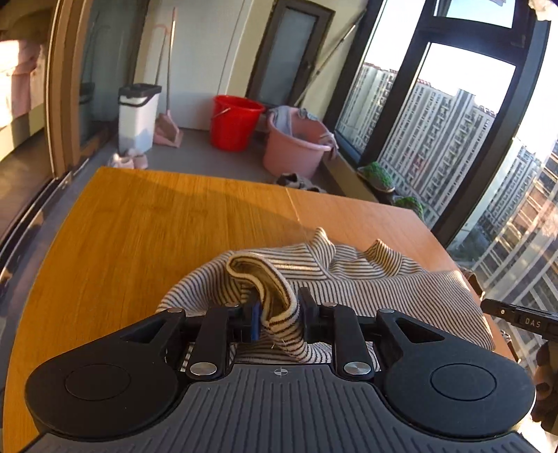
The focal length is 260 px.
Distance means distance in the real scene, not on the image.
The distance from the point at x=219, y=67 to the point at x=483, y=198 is 172.6 centimetres.
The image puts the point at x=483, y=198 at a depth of 72.5 centimetres.
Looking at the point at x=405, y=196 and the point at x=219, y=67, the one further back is the point at x=219, y=67.
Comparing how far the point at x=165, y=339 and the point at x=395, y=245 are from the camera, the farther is the point at x=395, y=245.
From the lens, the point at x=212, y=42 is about 138.2 centimetres away.
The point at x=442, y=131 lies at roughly 93.1 centimetres from the camera.
